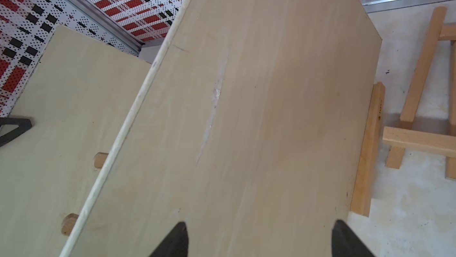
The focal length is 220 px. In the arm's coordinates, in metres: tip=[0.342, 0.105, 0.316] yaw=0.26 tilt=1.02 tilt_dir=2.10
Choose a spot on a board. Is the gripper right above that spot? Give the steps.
Board: at (236, 155)
Where the gripper would land: (325, 241)
Gap right in the picture ~ -0.044 m
Gap up in the picture ~ 0.058 m
Picture right, in the arm's axes = (cos(yaw), sin(yaw)) = (cos(0.26), sin(0.26)) = (0.966, 0.257)
Picture up, in the arm's axes = (-sin(yaw), cos(yaw)) = (-0.257, 0.966)
Move = gap right * picture right + gap up * picture up = -0.044 * (0.966, 0.257) + 0.058 * (-0.257, 0.966) = (-0.057, 0.045) m
Target = tip + move = (0.342, 0.105) + (-0.057, 0.045) = (0.285, 0.150) m
Length of the move = sqrt((-0.057)**2 + 0.045**2) = 0.073 m
Lined up (within 0.02 m)? 0.073 >= 0.02, so no
